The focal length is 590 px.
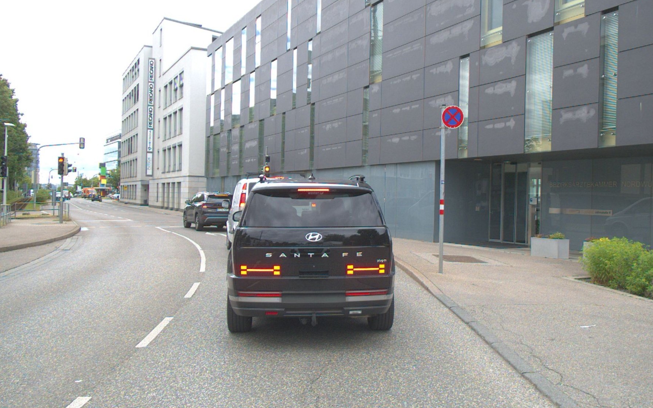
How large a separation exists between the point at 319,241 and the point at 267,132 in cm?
3057

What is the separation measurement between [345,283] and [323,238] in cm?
50

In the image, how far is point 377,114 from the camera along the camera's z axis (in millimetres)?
24222

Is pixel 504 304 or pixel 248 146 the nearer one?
pixel 504 304

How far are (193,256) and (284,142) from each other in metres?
19.1

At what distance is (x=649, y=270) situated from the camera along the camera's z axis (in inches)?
385

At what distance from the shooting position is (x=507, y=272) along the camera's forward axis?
11750mm

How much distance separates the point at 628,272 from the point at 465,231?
1116cm

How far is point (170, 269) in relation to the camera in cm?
1269

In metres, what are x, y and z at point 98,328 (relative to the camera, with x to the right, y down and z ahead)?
(-2.68, 1.40, 7.03)

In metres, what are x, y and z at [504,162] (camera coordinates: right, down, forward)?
(6.42, -1.43, 21.27)

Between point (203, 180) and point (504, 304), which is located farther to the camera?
point (203, 180)

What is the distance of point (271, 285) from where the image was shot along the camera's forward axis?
5995 mm

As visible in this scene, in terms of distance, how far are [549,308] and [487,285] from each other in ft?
6.05

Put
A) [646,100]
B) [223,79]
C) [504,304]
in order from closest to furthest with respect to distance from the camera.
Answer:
[504,304], [646,100], [223,79]

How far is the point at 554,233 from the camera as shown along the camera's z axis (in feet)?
52.7

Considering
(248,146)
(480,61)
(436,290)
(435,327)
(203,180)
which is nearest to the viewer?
(435,327)

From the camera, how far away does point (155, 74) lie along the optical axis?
71984mm

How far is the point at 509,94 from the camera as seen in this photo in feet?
56.8

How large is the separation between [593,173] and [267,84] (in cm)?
2245

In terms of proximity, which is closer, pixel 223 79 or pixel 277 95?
pixel 277 95

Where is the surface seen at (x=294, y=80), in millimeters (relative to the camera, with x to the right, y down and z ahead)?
(-1721, -6434, 32403)

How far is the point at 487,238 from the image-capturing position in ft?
71.4
